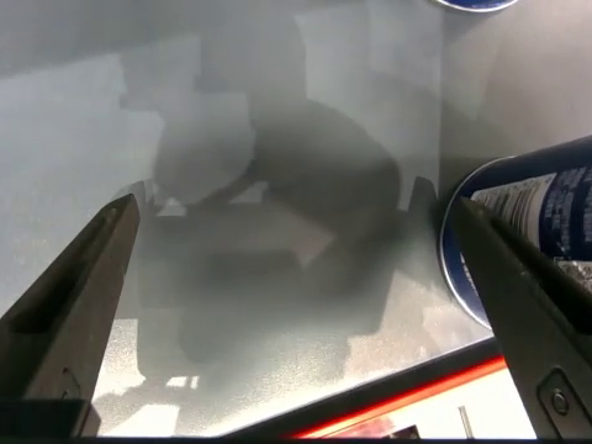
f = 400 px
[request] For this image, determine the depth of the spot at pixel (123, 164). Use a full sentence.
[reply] The spot at pixel (123, 164) appears at a camera distance of 140mm.
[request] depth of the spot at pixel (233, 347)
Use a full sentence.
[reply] Measured from the camera, the spot at pixel (233, 347) is 149mm away.
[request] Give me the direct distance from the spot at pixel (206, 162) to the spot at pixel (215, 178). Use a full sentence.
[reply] The straight-line distance between the spot at pixel (206, 162) and the spot at pixel (215, 178) is 7mm.
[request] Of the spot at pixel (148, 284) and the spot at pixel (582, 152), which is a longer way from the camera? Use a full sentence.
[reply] Comparing the spot at pixel (582, 152) and the spot at pixel (148, 284), the more distant object is the spot at pixel (148, 284).
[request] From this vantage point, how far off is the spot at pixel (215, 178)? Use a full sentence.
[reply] The depth of the spot at pixel (215, 178) is 146mm.
